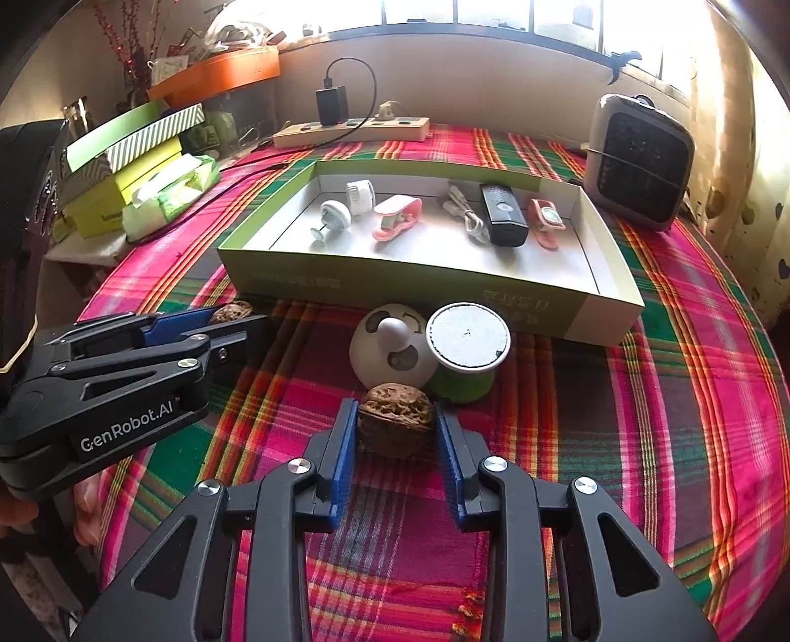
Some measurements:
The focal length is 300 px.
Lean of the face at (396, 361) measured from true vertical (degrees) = 69 deg
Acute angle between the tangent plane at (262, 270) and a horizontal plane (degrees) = 90 deg
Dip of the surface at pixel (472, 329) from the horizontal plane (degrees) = 2 deg
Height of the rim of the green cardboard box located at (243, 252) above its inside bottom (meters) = 0.036 metres
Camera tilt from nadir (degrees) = 41 deg
